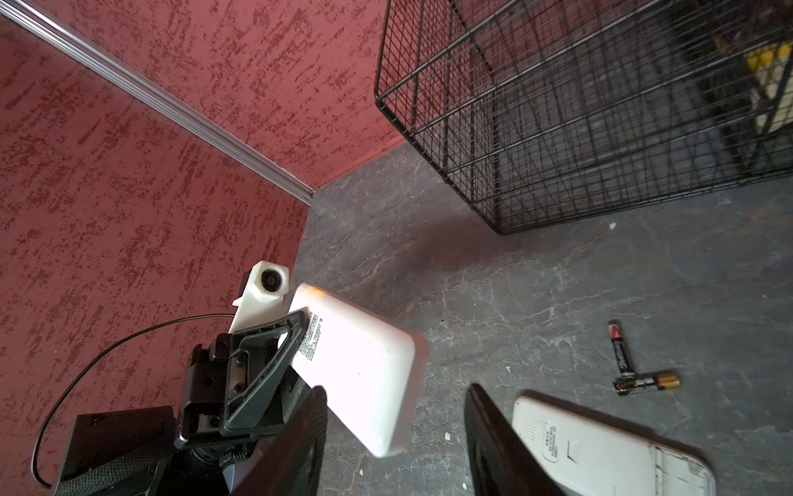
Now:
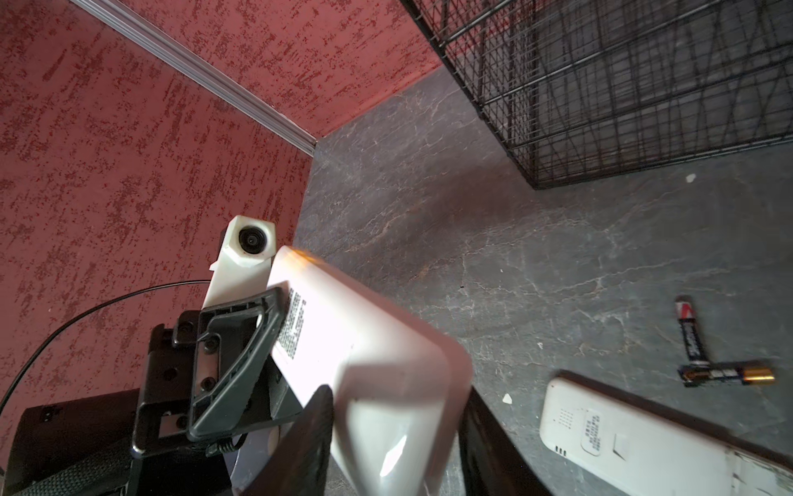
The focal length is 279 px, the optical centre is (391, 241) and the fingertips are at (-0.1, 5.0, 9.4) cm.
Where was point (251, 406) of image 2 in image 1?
[268, 410]
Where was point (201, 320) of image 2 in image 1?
[233, 340]
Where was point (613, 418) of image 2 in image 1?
[566, 427]
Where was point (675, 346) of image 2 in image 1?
[610, 362]
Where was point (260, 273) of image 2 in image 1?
[275, 307]
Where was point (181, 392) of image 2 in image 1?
[216, 396]
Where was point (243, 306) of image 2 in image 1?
[271, 327]
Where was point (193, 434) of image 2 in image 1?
[226, 427]
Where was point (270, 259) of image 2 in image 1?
[284, 295]
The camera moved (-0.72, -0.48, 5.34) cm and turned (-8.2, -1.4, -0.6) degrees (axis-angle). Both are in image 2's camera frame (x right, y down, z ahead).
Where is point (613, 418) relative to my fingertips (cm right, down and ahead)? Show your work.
Same point in image 1: (566, 427)
Lens distortion: small
Corrected for the turn = (566, 427) rotated by (8.2, 1.4, 0.6) degrees = (560, 378)
Parallax in x = 560 − 613 = -53 px
Pixels from centre = 560 − 391 = 169 px
Depth = (focal length × move right − pixels from centre × move ahead) / parallax = (279 × (-0.72) − 169 × 5.34) / (-53) = (-200.88 − 902.46) / (-53) = -1103.34 / (-53) = 20.8 cm
Right of the camera ≈ 16.6 cm
Down from the camera ≈ 12.4 cm
From the fingertips = (right, down, depth) − fingertips = (16.6, 12.4, 20.8) − (-0.1, 5.0, 9.4) = (16.7, 7.4, 11.4) cm
Between the fingers? no
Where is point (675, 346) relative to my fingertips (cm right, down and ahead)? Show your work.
Same point in image 1: (610, 362)
Lens distortion: small
Corrected for the turn = (610, 362) rotated by (8.2, 1.4, 0.6) degrees = (609, 321)
Parallax in x = 609 − 675 = -66 px
Pixels from centre = 609 − 391 = 218 px
Depth = (focal length × move right − pixels from centre × move ahead) / parallax = (279 × (-0.72) − 218 × 5.34) / (-66) = (-200.88 − 1164.12) / (-66) = -1365 / (-66) = 20.7 cm
Right of the camera ≈ 21.1 cm
Down from the camera ≈ 7.3 cm
From the fingertips = (right, down, depth) − fingertips = (21.1, 7.3, 20.7) − (-0.1, 5.0, 9.4) = (21.2, 2.3, 11.3) cm
Between the fingers? no
